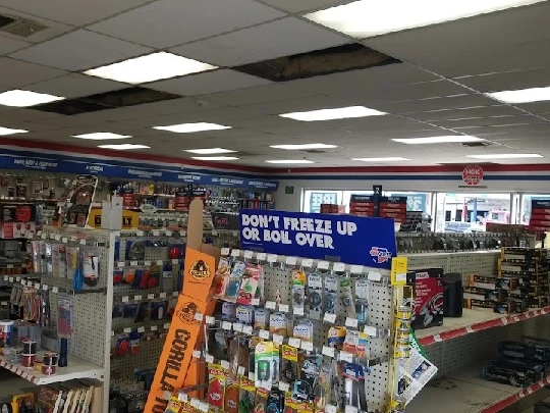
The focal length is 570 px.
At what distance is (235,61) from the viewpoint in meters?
4.72

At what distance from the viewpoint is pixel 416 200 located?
48.4 feet

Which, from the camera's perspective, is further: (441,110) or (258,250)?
(441,110)

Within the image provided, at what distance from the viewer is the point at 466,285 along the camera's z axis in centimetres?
449

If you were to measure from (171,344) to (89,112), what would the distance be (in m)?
5.02

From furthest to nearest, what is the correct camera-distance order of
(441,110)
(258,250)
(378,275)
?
(441,110) > (258,250) > (378,275)

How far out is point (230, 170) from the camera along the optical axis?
16.6m

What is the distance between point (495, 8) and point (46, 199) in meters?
11.1

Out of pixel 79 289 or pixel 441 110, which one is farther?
pixel 441 110

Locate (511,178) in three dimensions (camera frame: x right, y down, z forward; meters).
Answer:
(5.22, -0.61, 12.55)

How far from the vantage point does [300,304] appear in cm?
304

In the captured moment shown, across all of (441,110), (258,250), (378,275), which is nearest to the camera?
(378,275)

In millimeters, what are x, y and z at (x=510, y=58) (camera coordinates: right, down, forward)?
(1772, -1110, 4281)

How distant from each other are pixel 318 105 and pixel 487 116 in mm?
2062

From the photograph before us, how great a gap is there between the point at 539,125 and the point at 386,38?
13.9 feet

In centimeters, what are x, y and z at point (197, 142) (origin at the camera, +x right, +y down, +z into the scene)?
(-150, -123, 1087)

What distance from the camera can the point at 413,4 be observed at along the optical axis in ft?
10.9

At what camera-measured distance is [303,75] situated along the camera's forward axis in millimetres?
5090

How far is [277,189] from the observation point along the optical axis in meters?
17.2

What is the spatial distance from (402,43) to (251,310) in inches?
86.1

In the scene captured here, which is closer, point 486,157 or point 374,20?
point 374,20

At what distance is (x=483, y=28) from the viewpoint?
3591 millimetres

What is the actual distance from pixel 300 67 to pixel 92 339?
9.19 feet
